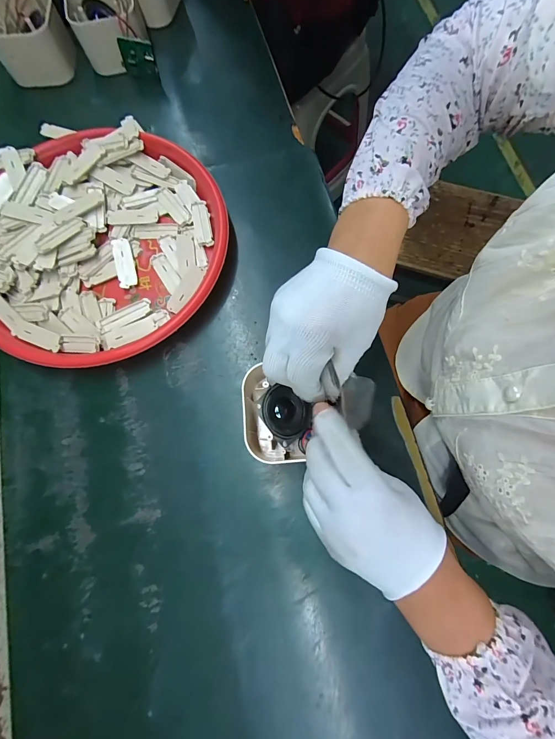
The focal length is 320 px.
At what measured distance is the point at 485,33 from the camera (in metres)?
0.23

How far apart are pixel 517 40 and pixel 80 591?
0.56m

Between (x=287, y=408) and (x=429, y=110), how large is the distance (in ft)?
0.88

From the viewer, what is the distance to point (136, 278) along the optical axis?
36.5cm

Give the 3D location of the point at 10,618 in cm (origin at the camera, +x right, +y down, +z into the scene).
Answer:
(-24.5, 22.8, 30.2)

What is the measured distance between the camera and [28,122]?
44.4 centimetres

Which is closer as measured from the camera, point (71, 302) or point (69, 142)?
point (71, 302)

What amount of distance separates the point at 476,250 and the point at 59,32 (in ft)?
2.43

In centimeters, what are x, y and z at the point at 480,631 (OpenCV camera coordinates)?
(14.2, 18.3, 22.2)

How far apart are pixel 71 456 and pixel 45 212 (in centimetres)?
27.9

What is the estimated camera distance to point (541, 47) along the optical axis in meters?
0.20

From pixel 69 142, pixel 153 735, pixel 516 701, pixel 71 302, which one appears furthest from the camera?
pixel 69 142

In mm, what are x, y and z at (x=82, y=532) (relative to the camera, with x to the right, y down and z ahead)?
(-187, 157, 314)

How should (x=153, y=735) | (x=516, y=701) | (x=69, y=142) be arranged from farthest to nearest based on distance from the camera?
(x=69, y=142)
(x=153, y=735)
(x=516, y=701)

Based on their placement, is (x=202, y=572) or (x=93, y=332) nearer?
(x=202, y=572)

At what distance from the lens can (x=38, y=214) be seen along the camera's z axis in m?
0.37

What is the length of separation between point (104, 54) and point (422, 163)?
480mm

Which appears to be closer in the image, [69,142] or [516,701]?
[516,701]

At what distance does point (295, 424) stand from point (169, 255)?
0.809 ft

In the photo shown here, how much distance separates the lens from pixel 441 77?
24.0cm

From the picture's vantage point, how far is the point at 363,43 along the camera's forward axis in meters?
0.77

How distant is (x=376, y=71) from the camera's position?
1.04 metres

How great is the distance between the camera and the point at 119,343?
348 mm
